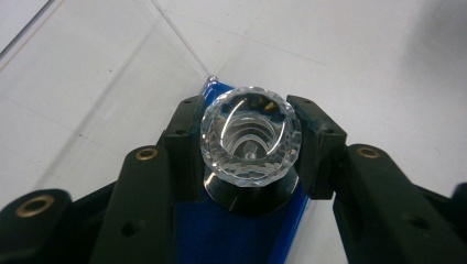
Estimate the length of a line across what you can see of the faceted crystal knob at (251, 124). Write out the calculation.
True span ≈ 3.8 cm
Opposite edges: (251, 88), (251, 186)
Apparent span = 186 - 88 = 98 px
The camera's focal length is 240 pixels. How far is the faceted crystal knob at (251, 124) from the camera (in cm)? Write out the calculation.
Depth = focal length * true span / apparent span = 240 * 3.8 / 98 = 9.3 cm
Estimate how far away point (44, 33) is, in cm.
19.8
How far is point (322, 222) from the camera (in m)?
0.137
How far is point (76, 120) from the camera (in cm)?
17.0
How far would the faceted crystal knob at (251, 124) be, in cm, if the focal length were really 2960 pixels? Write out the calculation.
Depth = focal length * true span / apparent span = 2960 * 3.8 / 98 = 114.8 cm
